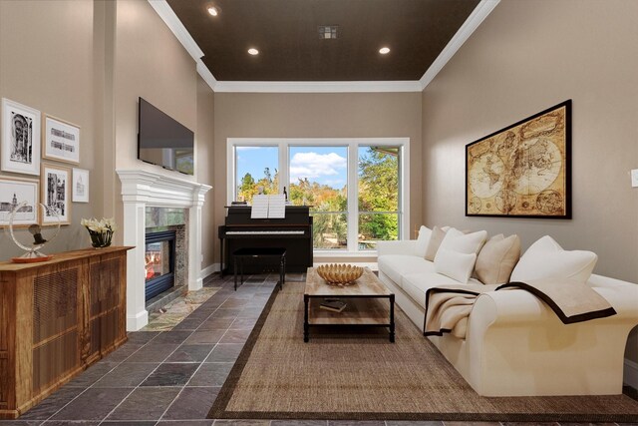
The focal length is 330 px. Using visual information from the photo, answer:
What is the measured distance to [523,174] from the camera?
293 cm

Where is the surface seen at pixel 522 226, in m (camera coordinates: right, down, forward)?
(1.82, 0.12, 2.96)

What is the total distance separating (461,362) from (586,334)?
0.69 metres

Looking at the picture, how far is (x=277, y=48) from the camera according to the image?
14.5ft

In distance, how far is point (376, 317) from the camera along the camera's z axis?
2.72 meters

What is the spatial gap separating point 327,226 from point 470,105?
2983 mm

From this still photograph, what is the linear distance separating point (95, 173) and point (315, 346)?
2314mm

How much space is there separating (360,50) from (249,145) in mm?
2409

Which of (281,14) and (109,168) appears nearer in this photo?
(109,168)

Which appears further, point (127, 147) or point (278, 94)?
point (278, 94)

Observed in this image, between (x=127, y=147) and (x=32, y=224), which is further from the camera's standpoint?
(x=127, y=147)

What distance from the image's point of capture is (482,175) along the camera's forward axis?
3.62 meters

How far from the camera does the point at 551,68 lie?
2.58m

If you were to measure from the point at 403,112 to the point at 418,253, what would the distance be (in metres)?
2.63

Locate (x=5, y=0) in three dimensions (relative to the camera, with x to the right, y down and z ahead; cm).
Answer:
(-187, -127, 198)

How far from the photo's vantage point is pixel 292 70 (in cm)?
511

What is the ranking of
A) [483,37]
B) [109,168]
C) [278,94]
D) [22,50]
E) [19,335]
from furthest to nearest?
[278,94] → [483,37] → [109,168] → [22,50] → [19,335]

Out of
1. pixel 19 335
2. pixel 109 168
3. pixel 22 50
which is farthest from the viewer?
pixel 109 168

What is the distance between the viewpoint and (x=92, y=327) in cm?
226

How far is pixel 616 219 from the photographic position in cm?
204

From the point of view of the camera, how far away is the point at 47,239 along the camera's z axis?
213 centimetres

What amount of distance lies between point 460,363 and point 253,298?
2.49 m

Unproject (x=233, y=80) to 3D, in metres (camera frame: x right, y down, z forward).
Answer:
(-1.42, -2.20, 5.51)
